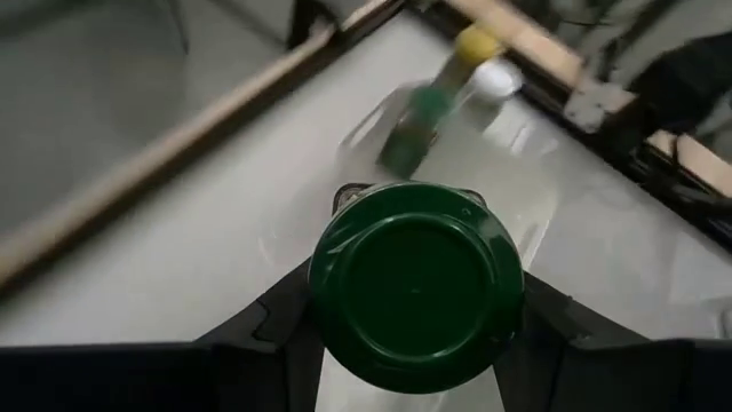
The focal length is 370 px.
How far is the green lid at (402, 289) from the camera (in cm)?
7.4
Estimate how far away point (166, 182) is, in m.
0.35
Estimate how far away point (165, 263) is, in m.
0.32
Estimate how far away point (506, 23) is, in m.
0.59
